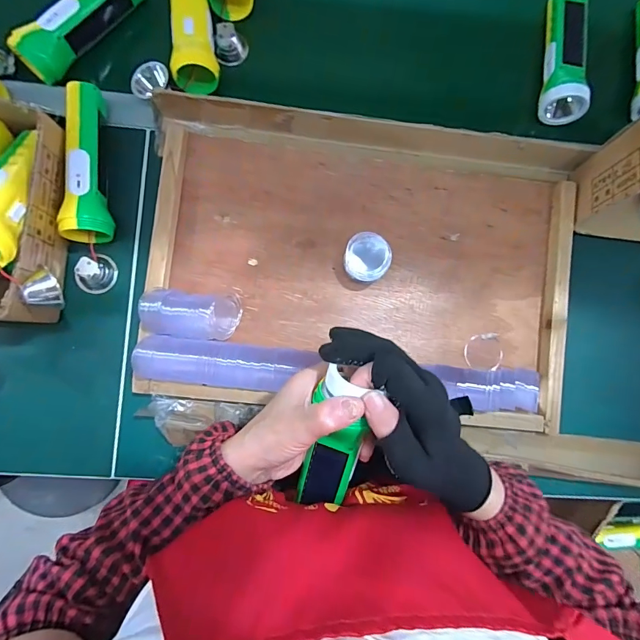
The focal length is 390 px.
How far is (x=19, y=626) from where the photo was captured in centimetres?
27.6

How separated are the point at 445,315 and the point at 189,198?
1.078 ft

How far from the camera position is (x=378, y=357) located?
0.267 metres

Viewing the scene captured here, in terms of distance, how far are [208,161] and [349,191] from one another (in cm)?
16.7

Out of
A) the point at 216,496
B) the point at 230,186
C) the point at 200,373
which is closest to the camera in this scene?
the point at 216,496

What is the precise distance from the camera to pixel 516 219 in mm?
469

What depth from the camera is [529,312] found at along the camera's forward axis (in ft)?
1.513

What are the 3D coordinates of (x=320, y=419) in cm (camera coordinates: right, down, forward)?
(0.1, 6.7, 26.2)

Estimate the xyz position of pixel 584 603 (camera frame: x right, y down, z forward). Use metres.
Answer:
(0.211, 0.226, 0.303)

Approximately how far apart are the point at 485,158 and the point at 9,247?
1.649ft

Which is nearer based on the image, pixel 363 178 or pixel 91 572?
pixel 91 572

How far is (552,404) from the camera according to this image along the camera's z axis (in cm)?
43.8

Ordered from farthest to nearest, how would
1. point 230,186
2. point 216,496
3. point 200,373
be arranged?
point 230,186, point 200,373, point 216,496

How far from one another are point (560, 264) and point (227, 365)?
0.397m

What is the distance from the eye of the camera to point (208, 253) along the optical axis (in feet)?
1.456

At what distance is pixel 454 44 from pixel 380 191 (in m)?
0.701

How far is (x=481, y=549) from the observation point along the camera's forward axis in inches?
12.03

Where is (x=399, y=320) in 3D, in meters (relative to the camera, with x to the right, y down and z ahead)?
(0.094, 0.001, 0.455)

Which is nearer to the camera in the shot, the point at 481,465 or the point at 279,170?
the point at 481,465

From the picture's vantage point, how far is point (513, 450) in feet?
1.453

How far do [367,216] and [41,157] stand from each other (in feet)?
1.111

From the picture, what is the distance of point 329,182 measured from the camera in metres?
0.460

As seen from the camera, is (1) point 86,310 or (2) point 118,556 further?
(1) point 86,310
